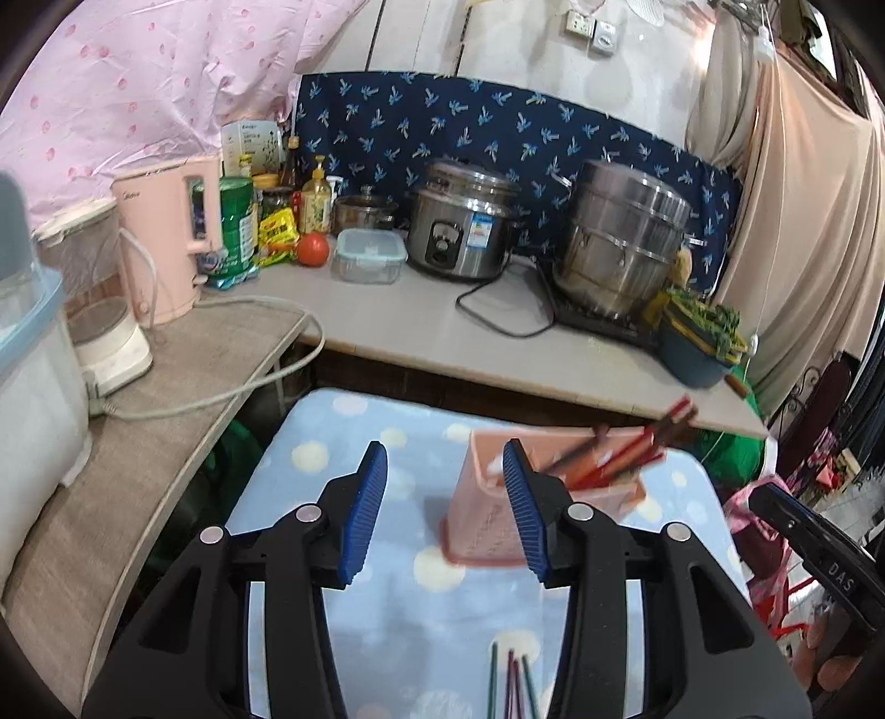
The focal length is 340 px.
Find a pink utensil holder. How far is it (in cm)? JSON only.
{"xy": [487, 515], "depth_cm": 23.8}
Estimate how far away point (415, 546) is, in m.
0.306
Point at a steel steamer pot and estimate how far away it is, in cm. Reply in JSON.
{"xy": [620, 238], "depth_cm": 57.3}
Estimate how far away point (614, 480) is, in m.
0.240
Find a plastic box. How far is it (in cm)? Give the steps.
Pixel: (366, 256)
Edge pixels: (332, 254), (406, 259)
Size in pixels = √((406 − 332)² + (259 − 254)²) = 74 px
Actual size ≈ 14.8 cm
Distance from the camera = focal length × actual size ÷ size in pixels = 340 × 14.8 ÷ 74 = 68.0 cm
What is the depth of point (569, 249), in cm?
67.5
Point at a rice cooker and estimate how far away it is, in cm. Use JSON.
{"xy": [462, 222], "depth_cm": 66.8}
